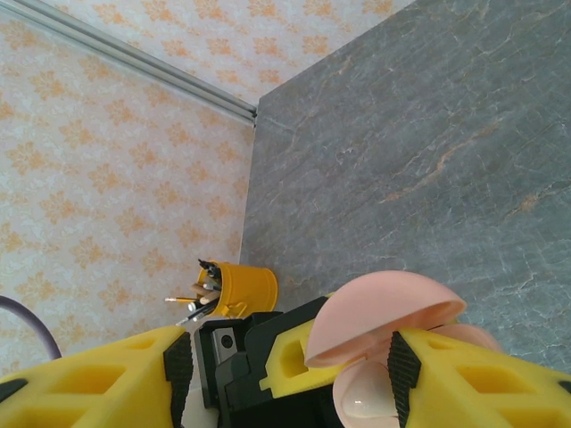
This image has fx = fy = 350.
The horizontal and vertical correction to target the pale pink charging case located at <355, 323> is 0.7 inches right and 0.2 inches up.
